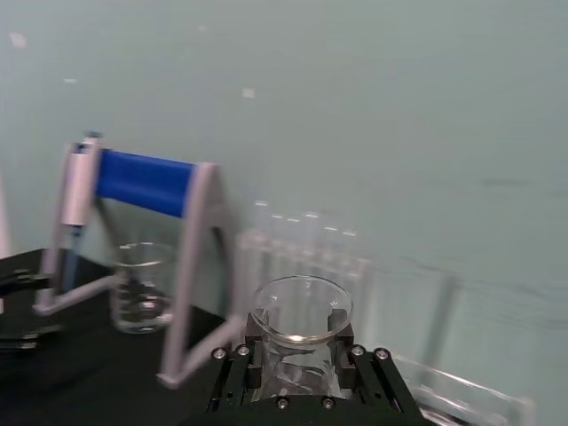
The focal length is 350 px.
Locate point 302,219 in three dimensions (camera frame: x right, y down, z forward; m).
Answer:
(0.024, 0.008, 0.408)

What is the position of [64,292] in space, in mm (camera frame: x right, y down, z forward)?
(-372, 136, 593)

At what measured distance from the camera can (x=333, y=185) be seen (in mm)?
434

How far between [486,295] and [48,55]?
85.0cm

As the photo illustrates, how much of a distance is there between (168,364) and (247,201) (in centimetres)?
23.8

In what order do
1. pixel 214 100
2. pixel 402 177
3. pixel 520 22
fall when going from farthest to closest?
pixel 214 100 > pixel 402 177 > pixel 520 22

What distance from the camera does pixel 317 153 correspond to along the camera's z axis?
0.435 metres

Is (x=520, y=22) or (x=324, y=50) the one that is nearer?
(x=520, y=22)

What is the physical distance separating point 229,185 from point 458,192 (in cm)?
30.7

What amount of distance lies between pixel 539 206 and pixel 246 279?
13.03 inches

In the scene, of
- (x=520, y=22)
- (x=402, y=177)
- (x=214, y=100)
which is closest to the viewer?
(x=520, y=22)

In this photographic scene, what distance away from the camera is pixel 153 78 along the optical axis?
55.2cm

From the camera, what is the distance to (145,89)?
0.566 metres

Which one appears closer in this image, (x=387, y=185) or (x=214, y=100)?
(x=387, y=185)

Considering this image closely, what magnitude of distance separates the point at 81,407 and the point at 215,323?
0.712ft

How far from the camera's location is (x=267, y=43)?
0.437 metres

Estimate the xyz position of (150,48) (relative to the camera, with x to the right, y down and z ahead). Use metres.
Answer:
(-0.205, -0.257, 0.542)

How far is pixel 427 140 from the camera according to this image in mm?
367

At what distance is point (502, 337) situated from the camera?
1.214 feet

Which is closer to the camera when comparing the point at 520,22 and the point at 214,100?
the point at 520,22

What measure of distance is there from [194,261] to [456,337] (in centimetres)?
31.6

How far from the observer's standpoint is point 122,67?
1.917ft

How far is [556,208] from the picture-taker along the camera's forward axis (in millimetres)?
322
